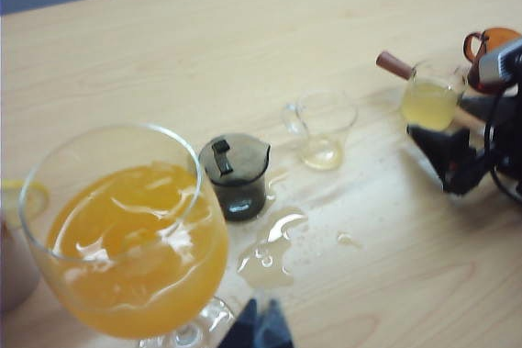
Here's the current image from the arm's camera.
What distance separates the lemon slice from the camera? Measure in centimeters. 16cm
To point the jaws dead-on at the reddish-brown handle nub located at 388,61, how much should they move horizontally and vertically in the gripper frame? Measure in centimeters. Right by 11cm; down by 6cm
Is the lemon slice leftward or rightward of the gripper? Left
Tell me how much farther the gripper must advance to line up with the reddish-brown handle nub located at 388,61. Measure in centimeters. 40cm
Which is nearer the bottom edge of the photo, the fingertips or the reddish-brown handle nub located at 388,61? The fingertips
